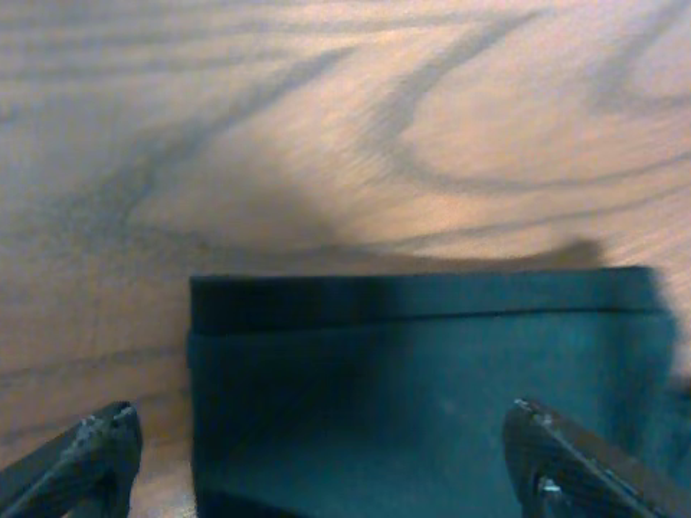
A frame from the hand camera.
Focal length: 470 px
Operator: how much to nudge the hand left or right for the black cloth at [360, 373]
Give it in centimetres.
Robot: right 1.1 cm
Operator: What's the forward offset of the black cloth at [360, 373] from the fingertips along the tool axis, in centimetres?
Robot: 3.7 cm
